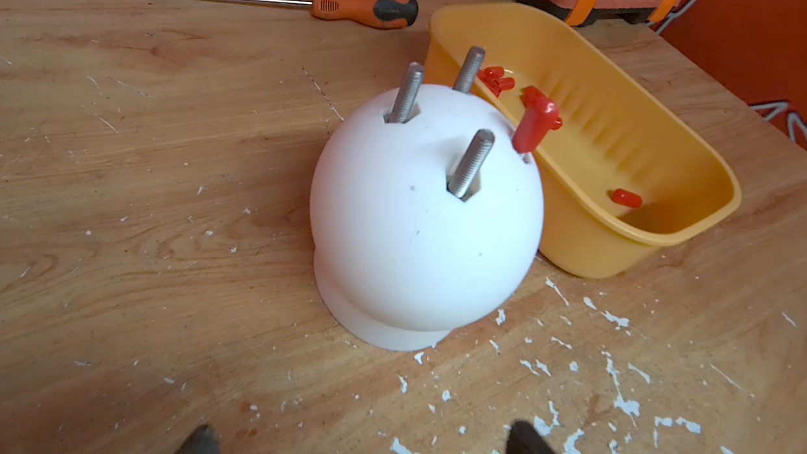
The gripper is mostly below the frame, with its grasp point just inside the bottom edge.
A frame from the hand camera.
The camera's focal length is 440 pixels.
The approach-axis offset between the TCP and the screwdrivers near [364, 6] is 0.401 metres.
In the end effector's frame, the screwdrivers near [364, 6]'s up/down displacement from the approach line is 0.051 metres up.
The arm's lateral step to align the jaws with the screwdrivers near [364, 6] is 0.005 metres to the right.
